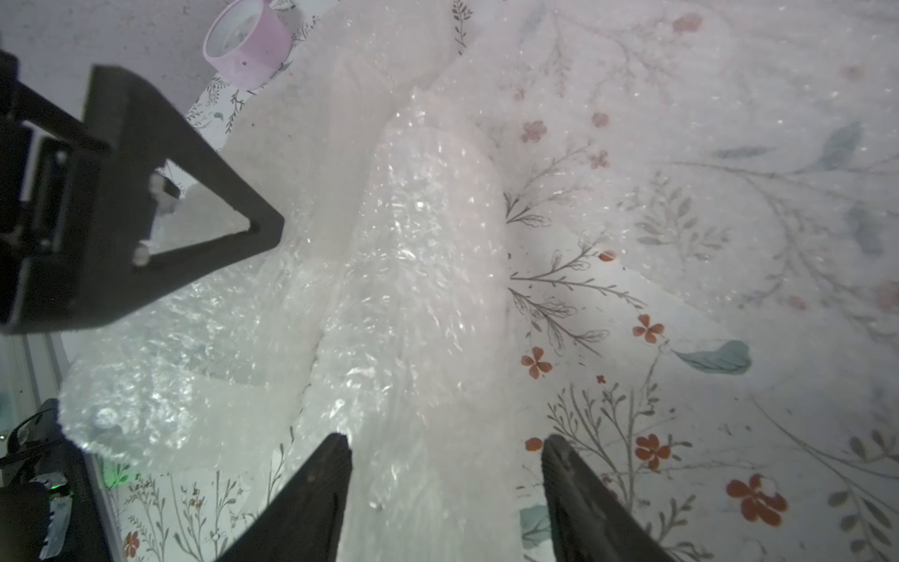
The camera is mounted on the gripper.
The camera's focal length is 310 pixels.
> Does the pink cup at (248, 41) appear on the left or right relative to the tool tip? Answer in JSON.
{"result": "left"}
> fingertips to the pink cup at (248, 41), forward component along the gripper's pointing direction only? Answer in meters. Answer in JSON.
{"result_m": 0.303}
